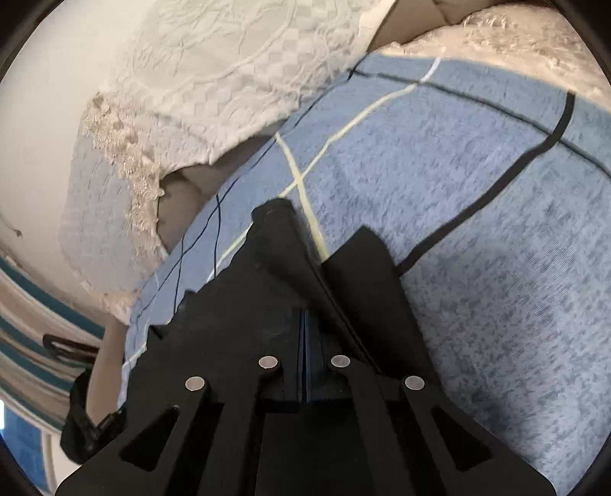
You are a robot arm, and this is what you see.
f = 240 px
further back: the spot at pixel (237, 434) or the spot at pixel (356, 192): The spot at pixel (356, 192).
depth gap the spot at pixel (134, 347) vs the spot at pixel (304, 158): 27 cm.
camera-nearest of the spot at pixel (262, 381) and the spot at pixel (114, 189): The spot at pixel (262, 381).
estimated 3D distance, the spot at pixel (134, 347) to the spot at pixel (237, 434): 70 cm.
